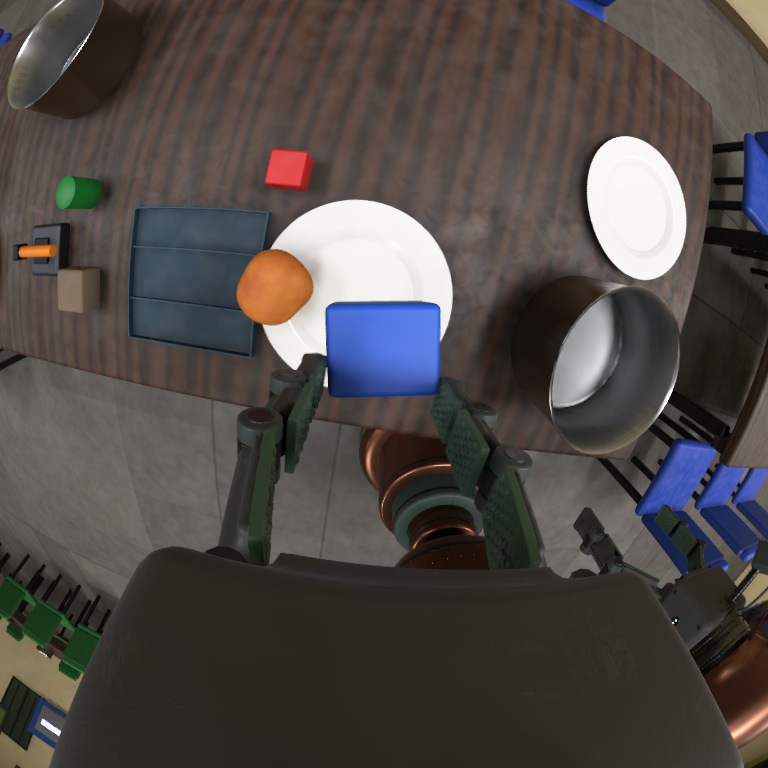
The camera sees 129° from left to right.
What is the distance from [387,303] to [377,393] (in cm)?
4.7

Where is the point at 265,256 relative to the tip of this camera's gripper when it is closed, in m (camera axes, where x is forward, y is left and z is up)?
(0.201, 0.141, 0.161)

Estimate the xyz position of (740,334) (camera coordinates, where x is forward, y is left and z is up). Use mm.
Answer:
(1365, -2401, 333)

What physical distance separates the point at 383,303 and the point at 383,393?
1.85 inches

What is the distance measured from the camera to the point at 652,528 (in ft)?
3.538

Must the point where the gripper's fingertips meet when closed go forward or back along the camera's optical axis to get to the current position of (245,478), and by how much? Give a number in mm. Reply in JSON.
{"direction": "back", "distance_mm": 84}

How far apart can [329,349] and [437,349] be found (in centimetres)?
5.6

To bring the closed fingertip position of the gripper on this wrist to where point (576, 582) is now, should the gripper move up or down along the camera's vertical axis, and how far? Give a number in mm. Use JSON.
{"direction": "down", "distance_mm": 26}

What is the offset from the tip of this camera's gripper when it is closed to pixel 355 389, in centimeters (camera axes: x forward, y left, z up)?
(0.7, 1.4, 0.6)

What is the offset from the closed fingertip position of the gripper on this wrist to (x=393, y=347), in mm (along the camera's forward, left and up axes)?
(3, -6, 27)

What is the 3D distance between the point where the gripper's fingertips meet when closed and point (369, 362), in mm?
21

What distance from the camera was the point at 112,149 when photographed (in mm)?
349

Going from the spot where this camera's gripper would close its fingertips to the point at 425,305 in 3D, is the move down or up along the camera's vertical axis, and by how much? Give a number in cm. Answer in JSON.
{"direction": "up", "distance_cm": 4.9}

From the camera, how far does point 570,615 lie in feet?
0.126

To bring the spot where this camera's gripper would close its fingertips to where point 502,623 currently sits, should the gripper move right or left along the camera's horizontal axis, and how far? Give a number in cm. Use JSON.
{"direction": "right", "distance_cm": 1.8}

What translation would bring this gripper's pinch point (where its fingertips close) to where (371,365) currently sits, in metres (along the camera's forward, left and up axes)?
(0.004, 0.005, 0.018)

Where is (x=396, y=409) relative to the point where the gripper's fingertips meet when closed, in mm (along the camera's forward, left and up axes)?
(382, -21, -33)

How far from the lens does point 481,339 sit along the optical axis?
512 millimetres

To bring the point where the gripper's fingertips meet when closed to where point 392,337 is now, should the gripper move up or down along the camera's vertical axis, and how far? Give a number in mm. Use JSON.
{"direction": "up", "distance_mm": 32}

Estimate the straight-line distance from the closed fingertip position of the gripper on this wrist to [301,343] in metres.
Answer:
0.347
